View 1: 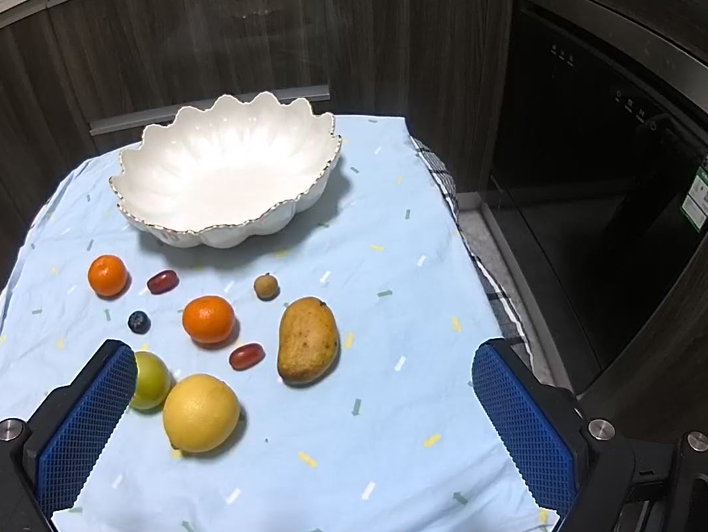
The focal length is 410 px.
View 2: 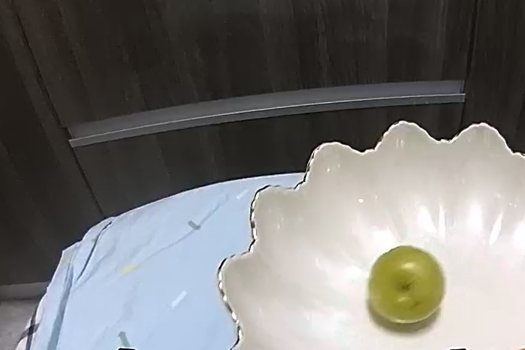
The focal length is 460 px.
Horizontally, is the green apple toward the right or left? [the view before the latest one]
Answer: left
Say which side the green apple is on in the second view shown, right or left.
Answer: right
